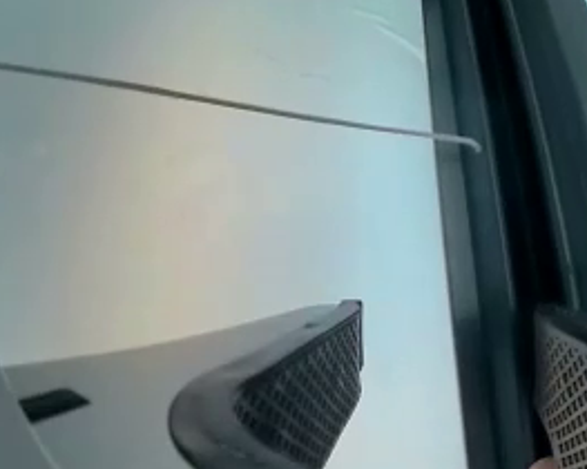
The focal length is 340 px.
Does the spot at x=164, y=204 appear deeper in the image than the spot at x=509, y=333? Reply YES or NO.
YES
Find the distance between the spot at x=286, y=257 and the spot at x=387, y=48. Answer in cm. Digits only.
14.9
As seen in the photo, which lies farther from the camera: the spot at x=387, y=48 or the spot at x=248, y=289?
spot at x=387, y=48
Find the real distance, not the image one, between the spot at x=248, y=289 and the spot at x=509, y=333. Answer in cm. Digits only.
11.3
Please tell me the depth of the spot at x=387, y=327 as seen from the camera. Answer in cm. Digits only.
17.4
